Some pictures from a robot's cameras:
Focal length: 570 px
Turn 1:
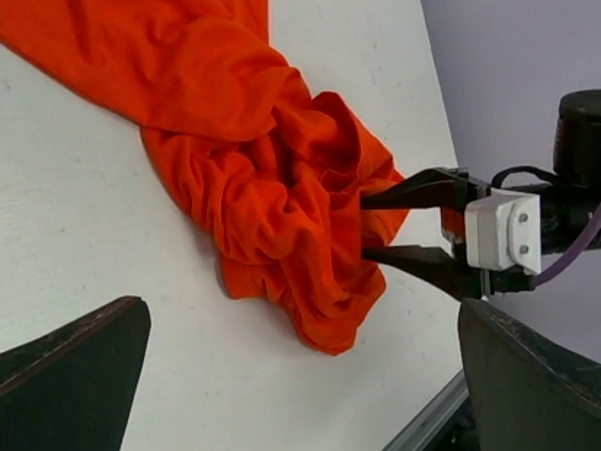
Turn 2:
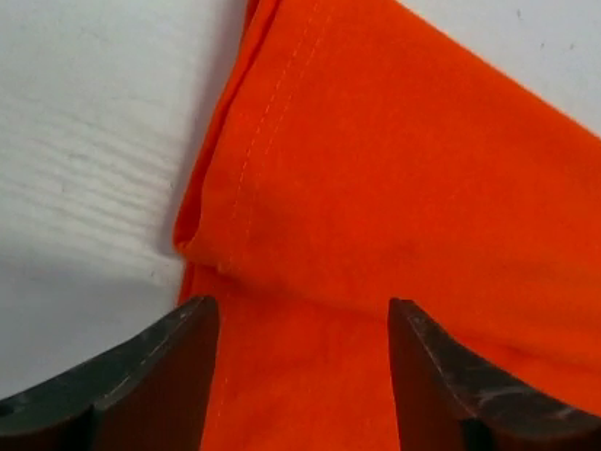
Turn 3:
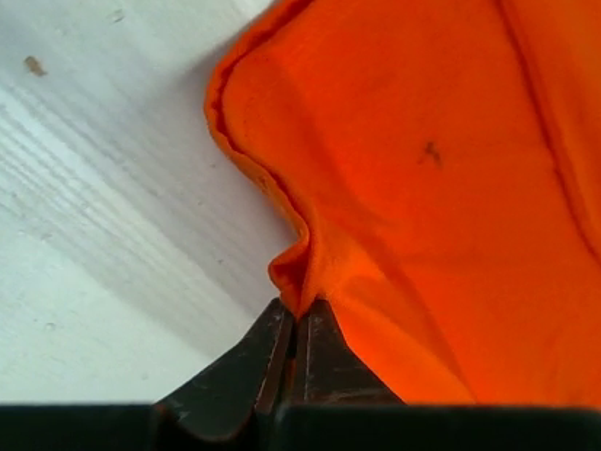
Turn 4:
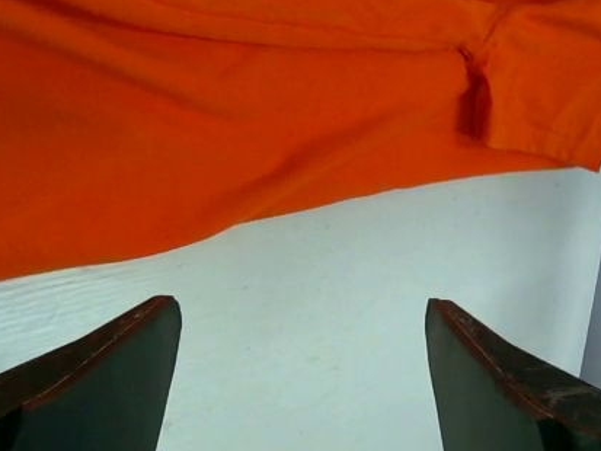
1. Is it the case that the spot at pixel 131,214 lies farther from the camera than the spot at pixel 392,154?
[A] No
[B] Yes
A
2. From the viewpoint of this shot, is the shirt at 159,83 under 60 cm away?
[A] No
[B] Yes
B
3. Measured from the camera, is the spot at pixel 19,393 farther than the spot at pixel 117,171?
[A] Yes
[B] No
B
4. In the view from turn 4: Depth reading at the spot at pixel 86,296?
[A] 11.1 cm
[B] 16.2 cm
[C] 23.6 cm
C
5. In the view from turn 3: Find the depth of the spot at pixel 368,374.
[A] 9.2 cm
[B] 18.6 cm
A
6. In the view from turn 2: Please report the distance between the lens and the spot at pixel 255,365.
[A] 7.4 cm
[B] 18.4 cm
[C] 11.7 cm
B
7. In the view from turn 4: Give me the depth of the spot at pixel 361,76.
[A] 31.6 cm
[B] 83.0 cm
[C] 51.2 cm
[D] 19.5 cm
A
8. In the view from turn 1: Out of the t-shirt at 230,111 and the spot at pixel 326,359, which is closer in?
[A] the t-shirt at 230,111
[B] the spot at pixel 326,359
A
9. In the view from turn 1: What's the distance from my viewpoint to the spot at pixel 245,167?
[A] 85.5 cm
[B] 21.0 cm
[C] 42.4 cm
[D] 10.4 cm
C
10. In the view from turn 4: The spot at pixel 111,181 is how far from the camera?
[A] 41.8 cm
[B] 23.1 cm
B
